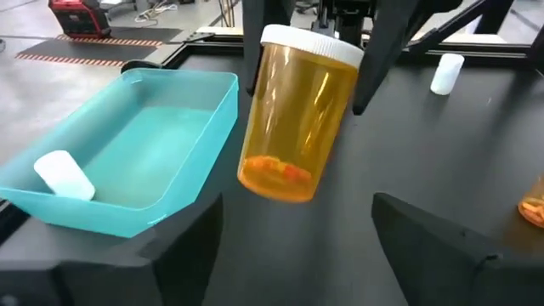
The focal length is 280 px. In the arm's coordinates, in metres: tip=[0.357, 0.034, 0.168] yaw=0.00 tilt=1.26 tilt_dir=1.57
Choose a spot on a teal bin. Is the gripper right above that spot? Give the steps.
Teal bin: at (142, 137)
Going straight down, the gripper lands: below the image
Gap right in the image ≈ -0.209 m
Gap up in the image ≈ 0.264 m
Image right, in the arm's axes = (cos(yaw), sin(yaw)) = (cos(0.00), sin(0.00)) = (1.000, 0.000)
Image up, in the arm's axes = (-sin(yaw), cos(yaw)) = (0.000, 1.000)
Move = gap right · image right + gap up · image up = -0.209 · (1.000, 0.000) + 0.264 · (0.000, 1.000) = (-0.209, 0.264) m
New position = tip + move = (0.357, 0.034) + (-0.209, 0.264) = (0.148, 0.298) m
Length of the move = √((-0.209)² + 0.264²) = 0.337 m
Lined up (within 0.02 m)? 0.337 ≥ 0.02, so no
